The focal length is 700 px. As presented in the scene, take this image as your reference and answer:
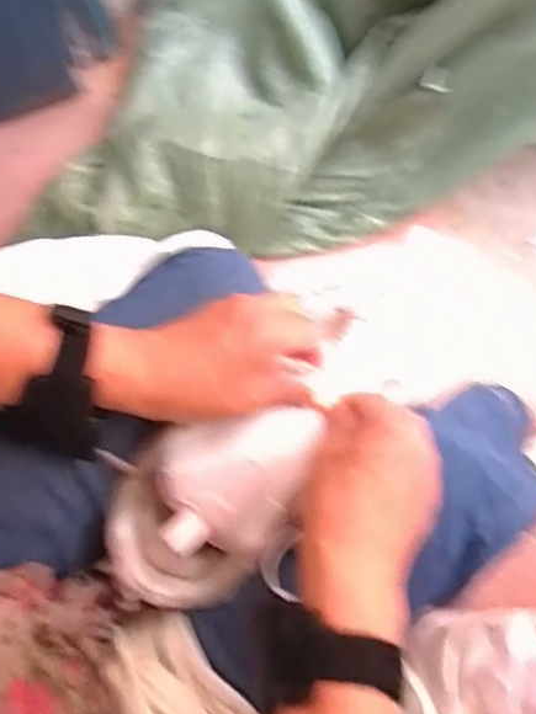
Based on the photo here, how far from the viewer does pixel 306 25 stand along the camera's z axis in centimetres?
86.4

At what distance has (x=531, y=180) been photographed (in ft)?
3.13

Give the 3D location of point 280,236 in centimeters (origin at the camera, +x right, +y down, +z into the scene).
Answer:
(1.7, -16.1, 92.1)

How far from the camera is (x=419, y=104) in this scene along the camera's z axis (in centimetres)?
83.1

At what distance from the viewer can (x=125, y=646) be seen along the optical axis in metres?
0.43

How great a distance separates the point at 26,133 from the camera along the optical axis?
95.9 centimetres

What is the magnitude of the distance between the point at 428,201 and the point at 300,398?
0.58 m

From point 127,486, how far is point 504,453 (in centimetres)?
32.2

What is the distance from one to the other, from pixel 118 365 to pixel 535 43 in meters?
0.66

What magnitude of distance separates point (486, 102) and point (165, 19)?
1.538 feet

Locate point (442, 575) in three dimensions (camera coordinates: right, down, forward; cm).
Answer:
(11.2, 13.8, 45.9)

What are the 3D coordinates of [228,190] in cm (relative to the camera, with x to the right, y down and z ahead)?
(-4.9, -21.1, 86.8)

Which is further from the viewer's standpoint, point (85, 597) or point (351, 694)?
point (85, 597)

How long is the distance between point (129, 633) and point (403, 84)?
0.68 m

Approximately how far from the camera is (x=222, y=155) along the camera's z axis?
87.2cm

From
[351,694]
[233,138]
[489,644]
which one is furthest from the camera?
[233,138]

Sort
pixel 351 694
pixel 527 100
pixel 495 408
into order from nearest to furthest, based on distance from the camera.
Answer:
1. pixel 351 694
2. pixel 495 408
3. pixel 527 100

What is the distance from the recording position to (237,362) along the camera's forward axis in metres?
0.38

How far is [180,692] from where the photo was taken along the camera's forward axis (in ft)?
1.32

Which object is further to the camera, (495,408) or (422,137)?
(422,137)

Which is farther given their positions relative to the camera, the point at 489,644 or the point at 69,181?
the point at 69,181

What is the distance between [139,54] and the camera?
3.175 feet

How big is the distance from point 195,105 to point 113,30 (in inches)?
7.05
